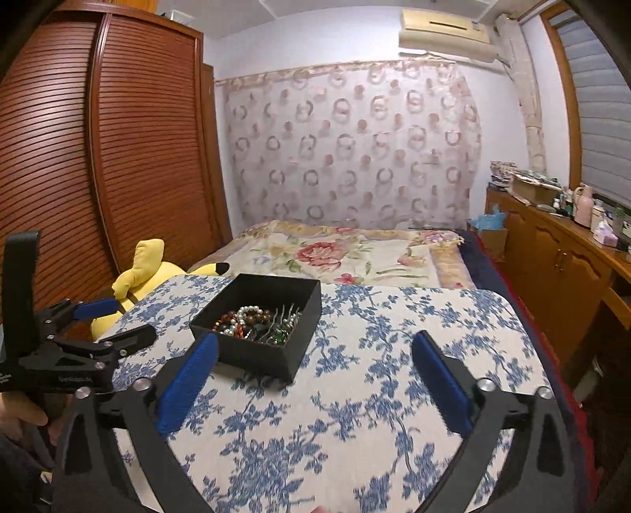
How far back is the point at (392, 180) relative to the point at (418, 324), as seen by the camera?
Around 162 cm

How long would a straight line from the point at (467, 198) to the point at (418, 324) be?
Around 201 cm

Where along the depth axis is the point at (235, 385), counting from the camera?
Around 24 cm

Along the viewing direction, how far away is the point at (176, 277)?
Around 49 cm

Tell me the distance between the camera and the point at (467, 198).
Around 177 cm

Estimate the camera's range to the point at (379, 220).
Around 211 cm

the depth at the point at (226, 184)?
Around 217 cm

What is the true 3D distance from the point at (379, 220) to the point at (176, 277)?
Around 190 cm

